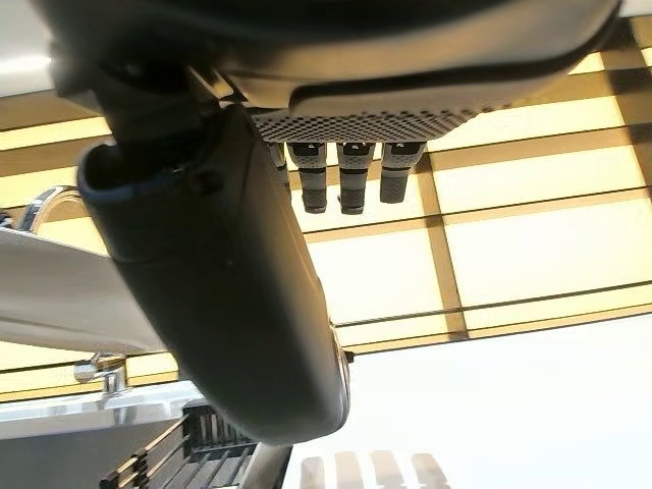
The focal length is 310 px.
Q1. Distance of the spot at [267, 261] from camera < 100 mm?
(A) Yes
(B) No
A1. A

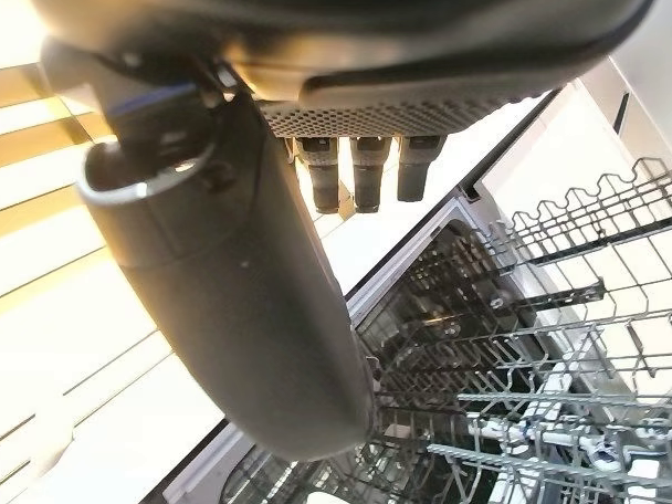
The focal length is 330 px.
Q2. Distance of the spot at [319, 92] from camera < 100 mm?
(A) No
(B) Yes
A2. B

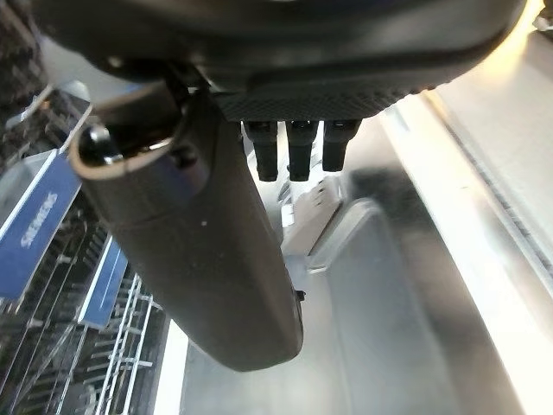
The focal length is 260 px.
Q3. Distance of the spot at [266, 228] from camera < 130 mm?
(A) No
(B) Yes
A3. B

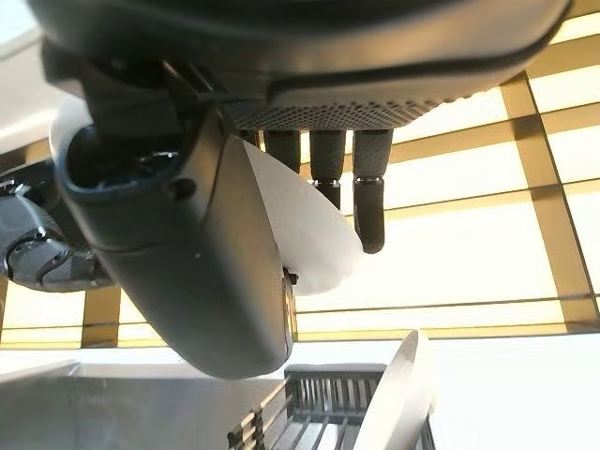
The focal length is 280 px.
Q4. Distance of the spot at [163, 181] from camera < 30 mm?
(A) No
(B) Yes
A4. A

